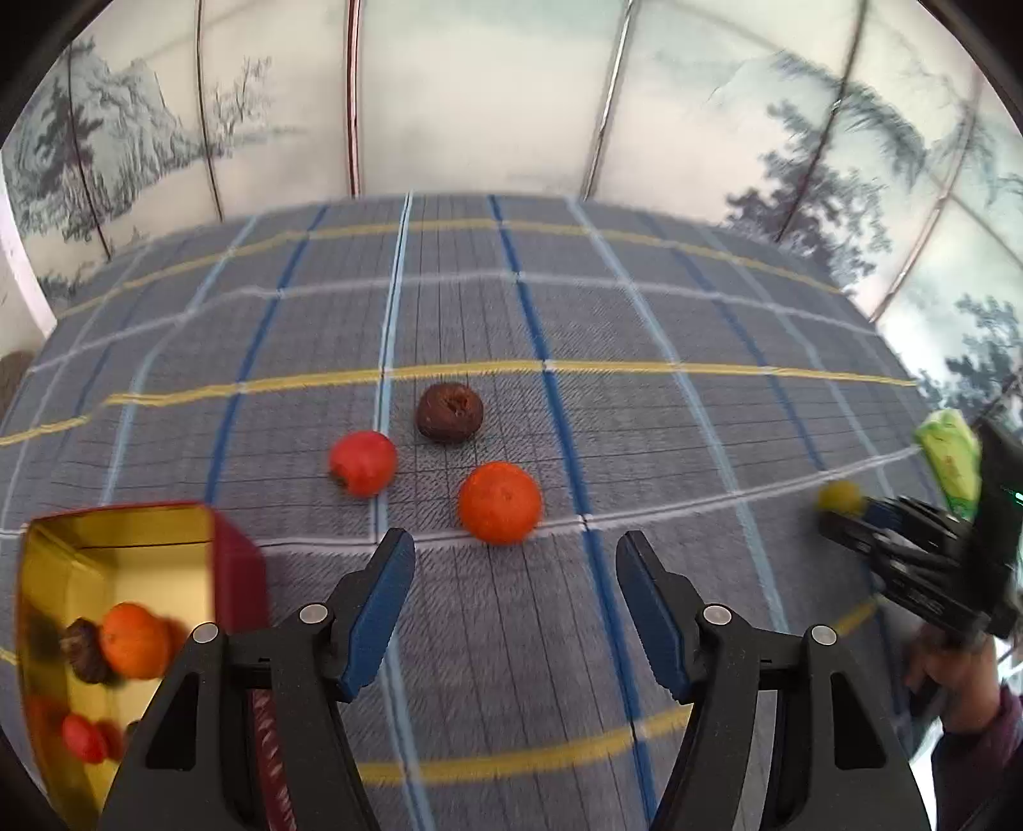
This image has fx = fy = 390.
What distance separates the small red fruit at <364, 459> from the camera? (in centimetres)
17.4
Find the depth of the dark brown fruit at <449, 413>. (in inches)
8.0
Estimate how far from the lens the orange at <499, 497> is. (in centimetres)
16.8
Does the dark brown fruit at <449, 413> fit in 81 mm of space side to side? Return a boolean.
true
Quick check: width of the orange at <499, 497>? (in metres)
0.037
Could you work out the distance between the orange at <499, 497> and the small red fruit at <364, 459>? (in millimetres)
65
